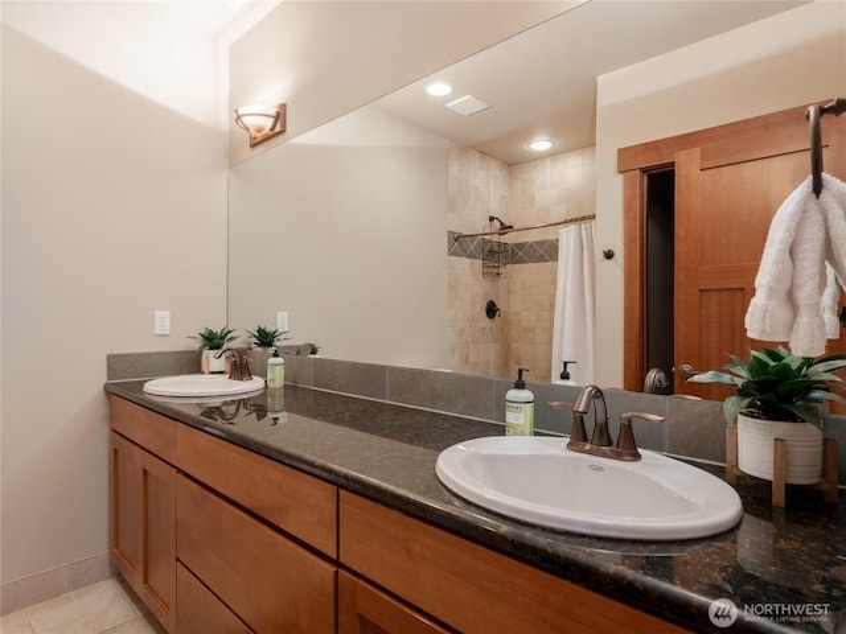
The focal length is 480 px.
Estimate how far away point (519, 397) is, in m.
1.138
